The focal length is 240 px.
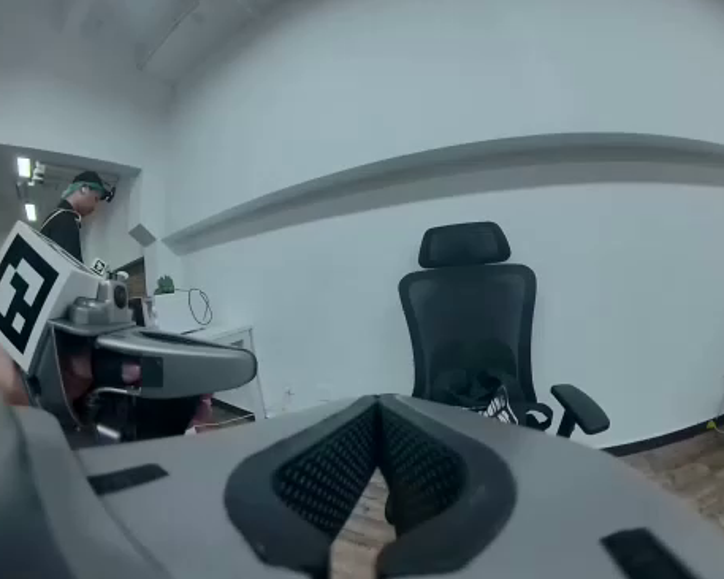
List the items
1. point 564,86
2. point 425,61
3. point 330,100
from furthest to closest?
1. point 330,100
2. point 425,61
3. point 564,86

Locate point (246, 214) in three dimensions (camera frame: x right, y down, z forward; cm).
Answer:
(-69.6, -43.3, 132.6)

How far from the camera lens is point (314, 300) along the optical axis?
119.0 cm

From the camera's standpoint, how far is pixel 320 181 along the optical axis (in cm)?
100.4

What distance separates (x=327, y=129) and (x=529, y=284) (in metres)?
1.030

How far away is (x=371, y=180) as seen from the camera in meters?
1.007

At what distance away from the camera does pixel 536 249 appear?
0.766m

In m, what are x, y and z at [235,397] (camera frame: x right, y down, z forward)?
(-0.907, 0.773, 1.565)

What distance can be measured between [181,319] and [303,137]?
1162mm

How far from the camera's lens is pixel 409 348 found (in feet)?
3.323

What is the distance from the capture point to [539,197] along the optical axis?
73.9cm

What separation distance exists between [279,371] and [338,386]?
386 mm

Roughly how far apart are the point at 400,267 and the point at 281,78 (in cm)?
119.1

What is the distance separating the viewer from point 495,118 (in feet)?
2.111

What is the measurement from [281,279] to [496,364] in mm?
1083

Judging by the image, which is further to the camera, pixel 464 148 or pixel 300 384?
pixel 300 384

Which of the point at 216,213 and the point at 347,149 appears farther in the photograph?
the point at 216,213

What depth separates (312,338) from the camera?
1.218 m

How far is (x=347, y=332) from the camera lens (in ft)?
3.708

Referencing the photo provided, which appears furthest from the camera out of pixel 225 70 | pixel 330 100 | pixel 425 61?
pixel 225 70

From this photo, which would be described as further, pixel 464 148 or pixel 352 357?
pixel 352 357

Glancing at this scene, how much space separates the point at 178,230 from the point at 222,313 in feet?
2.178

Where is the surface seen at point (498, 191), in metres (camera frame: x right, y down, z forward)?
(0.533, -0.383, 0.804)
